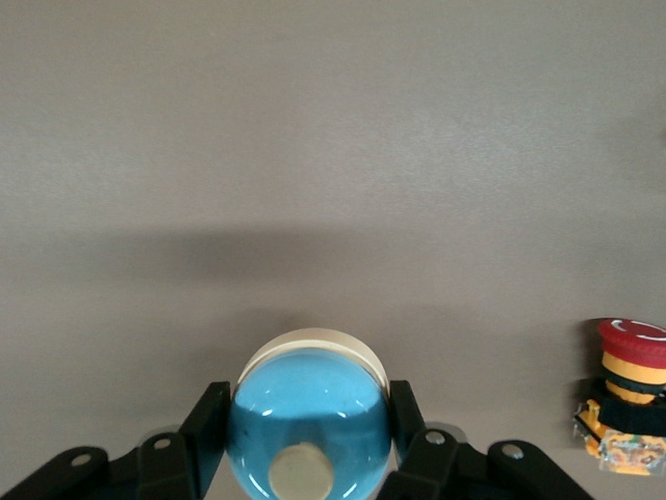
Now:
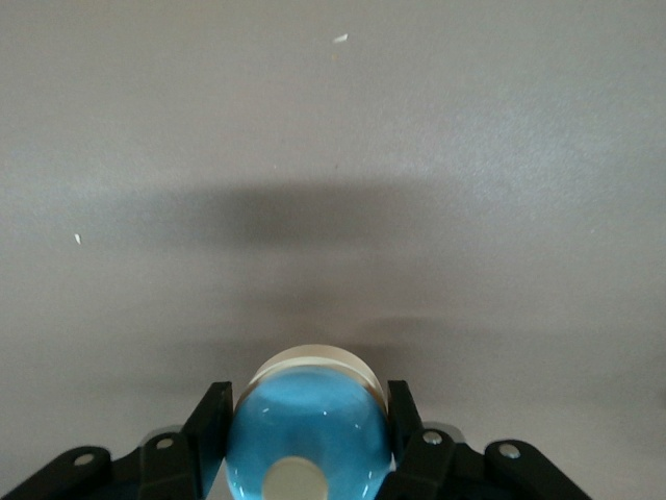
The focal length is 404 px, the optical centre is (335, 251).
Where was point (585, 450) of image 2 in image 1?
[599, 185]
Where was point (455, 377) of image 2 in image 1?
[493, 120]
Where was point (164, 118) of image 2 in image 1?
out of view
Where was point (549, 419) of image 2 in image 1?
[571, 157]
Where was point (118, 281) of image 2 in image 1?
[177, 32]
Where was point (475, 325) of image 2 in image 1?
[511, 70]
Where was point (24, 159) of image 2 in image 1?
out of view
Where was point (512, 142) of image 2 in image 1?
out of view
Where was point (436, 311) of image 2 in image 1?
[478, 58]
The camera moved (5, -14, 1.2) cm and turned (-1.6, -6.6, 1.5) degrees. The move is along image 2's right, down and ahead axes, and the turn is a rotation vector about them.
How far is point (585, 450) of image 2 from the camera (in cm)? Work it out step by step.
Same point in image 1: (599, 185)
Lens distortion: small
With the camera's turn undone = (599, 185) rotated by (1.6, 6.6, -1.5) degrees = (671, 159)
Parallax in y = 159 − 450 = -291 px
Pixels from centre = 159 − 251 = -92 px
Depth = (focal length × move down − pixels from centre × move ahead) ÷ parallax = (404 × (-14) − (-92) × 1.2) ÷ (-291) = (-5656 − (-110.4)) ÷ (-291) = -5545.6 ÷ (-291) = 19.1 cm
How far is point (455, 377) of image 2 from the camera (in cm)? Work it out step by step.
Same point in image 1: (493, 120)
Lens distortion: small
With the camera's turn undone = (493, 120) rotated by (1.6, 6.6, -1.5) degrees = (547, 95)
Parallax in y = 95 − 377 = -282 px
Pixels from centre = 95 − 251 = -156 px
Depth = (focal length × move down − pixels from centre × move ahead) ÷ parallax = (404 × (-14) − (-156) × 1.2) ÷ (-282) = (-5656 − (-187.2)) ÷ (-282) = -5468.8 ÷ (-282) = 19.4 cm
